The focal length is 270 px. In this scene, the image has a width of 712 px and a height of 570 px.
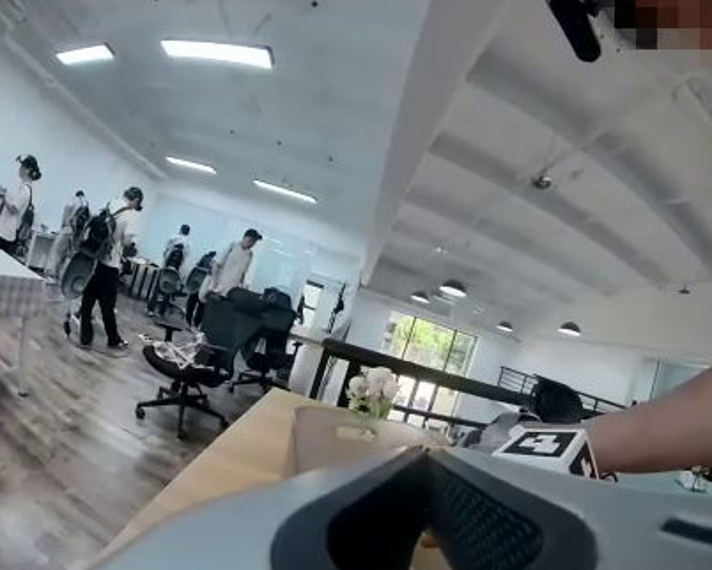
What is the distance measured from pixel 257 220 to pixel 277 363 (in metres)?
3.917

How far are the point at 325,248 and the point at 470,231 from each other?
2.971 meters

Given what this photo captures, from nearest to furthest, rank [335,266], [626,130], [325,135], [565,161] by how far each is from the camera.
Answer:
[626,130]
[565,161]
[325,135]
[335,266]

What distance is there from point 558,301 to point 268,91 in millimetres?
6858

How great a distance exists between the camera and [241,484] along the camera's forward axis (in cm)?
46.0

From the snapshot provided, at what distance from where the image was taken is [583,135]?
197.0 cm

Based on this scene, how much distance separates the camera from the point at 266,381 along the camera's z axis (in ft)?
9.815

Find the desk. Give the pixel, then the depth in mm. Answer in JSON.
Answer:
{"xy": [211, 473], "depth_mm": 465}

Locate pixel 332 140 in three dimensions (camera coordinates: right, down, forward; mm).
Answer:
(-452, -2354, 4260)

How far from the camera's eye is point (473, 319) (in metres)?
5.371

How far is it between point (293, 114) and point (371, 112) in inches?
50.52

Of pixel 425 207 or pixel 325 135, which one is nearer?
pixel 325 135

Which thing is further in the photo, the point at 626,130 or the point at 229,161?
the point at 229,161

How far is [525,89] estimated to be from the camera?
1.985m

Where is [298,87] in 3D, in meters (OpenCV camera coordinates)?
(-0.848, -2.592, 3.244)

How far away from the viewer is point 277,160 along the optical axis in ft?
17.782

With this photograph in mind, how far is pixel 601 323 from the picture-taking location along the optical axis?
4.292 m

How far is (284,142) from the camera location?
15.524ft
